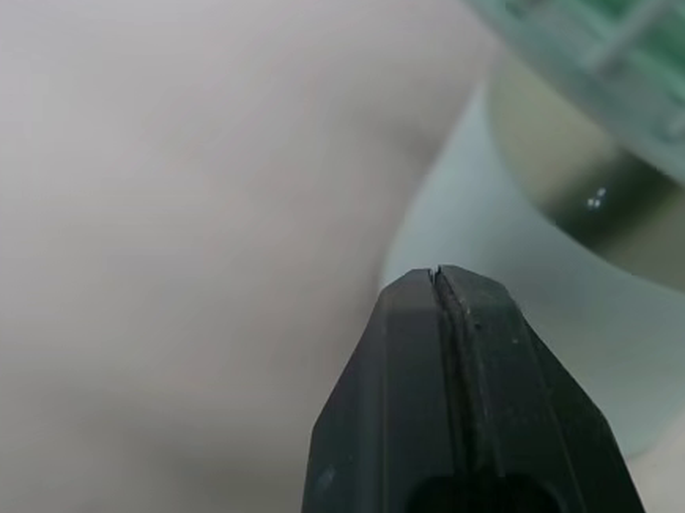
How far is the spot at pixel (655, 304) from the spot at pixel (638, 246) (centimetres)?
1.3

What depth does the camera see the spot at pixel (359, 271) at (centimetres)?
15.8

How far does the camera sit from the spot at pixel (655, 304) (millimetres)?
94

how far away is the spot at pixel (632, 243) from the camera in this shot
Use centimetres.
8.7

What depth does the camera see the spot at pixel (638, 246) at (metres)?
0.087

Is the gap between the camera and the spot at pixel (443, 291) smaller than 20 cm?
yes

